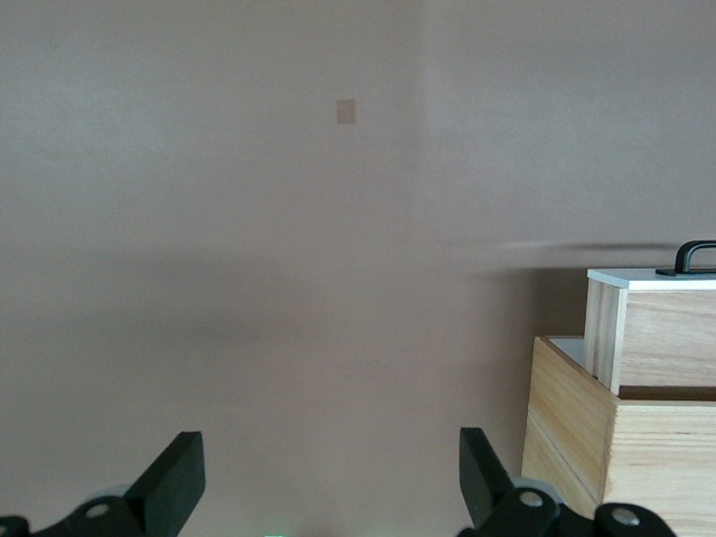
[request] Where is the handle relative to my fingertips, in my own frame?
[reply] Right 33.5 centimeters, up 4.4 centimeters, forward 27.6 centimeters
